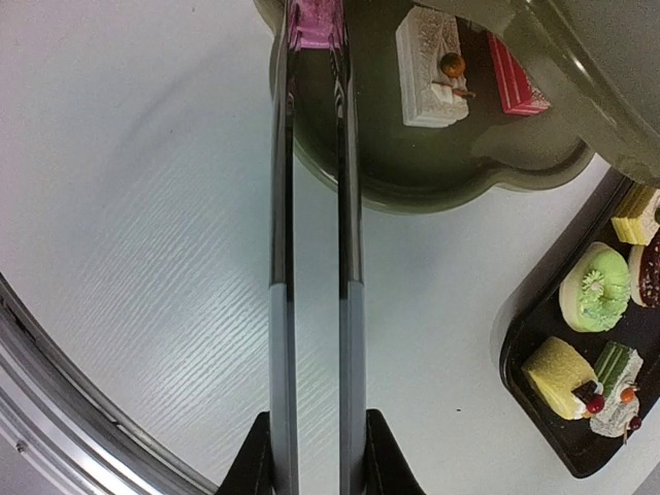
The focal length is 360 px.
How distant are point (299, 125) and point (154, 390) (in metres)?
0.19

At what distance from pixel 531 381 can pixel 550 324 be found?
46mm

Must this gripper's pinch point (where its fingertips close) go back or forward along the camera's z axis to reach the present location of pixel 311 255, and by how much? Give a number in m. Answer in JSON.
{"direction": "forward", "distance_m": 0.116}

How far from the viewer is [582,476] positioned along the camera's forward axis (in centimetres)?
23.1

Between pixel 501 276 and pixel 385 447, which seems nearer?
pixel 385 447

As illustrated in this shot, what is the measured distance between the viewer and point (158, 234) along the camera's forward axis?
0.20 m

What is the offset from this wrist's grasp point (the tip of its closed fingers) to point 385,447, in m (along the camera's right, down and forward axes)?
(0.014, -0.008, -0.024)

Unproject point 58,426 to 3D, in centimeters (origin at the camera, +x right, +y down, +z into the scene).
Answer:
(-20.1, 13.5, 19.3)

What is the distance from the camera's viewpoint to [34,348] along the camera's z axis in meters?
0.20

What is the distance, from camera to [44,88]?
179 millimetres

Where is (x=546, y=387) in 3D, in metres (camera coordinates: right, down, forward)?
(0.156, 0.097, 0.201)

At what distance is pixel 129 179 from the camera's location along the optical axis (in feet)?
0.64

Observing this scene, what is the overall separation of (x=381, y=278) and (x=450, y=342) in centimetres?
6.8

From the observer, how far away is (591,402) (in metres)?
0.18

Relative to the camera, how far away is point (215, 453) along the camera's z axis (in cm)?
21.8

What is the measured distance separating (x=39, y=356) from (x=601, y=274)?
0.41 m

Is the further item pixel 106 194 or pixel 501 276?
pixel 501 276

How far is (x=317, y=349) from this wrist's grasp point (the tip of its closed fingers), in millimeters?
122

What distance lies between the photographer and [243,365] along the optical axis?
0.21m

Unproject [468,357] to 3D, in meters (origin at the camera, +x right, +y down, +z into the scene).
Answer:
(0.102, 0.076, 0.226)

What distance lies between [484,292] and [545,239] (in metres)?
0.06

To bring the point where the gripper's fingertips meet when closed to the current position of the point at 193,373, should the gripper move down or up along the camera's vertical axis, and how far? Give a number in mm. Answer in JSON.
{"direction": "down", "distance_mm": 30}

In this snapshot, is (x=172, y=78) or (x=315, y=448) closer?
(x=172, y=78)

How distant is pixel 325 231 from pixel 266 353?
0.08 m

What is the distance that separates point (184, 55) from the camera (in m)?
0.19
